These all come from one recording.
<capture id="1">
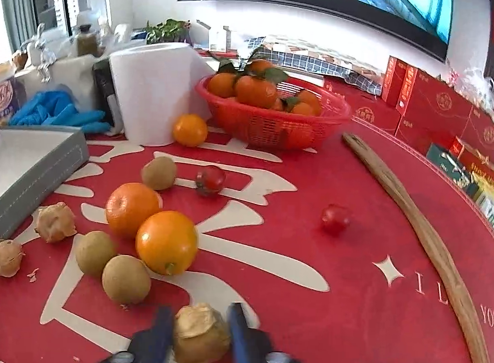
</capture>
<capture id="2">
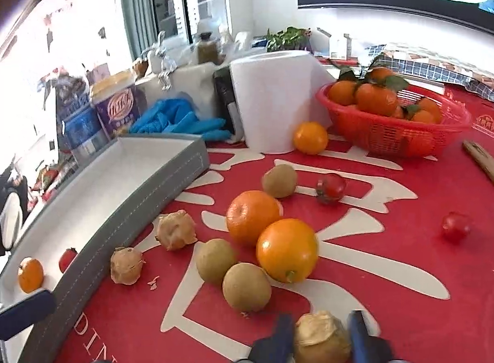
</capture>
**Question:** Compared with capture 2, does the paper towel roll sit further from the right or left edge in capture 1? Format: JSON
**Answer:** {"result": "right"}

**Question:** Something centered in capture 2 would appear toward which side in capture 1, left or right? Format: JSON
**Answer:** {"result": "left"}

